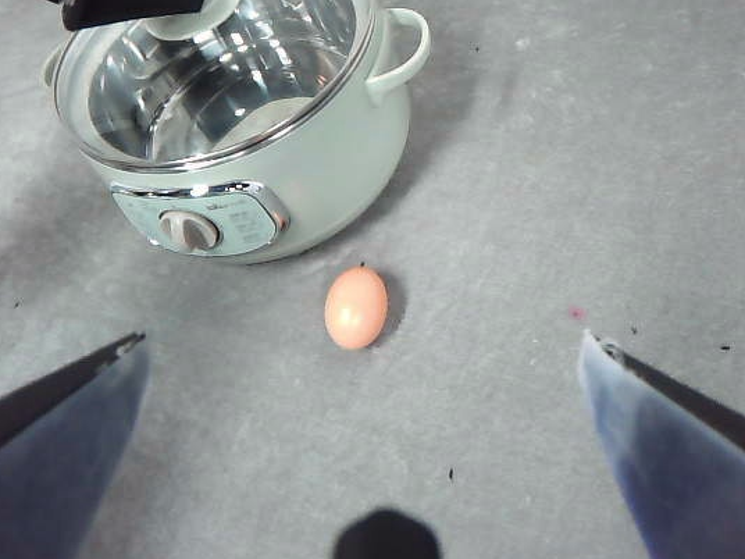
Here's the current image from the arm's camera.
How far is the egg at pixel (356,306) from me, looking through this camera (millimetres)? I'd estimate 413 mm.
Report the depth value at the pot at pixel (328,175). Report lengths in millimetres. Close to 415 mm.
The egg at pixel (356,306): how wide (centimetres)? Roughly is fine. That'd be about 4 cm.
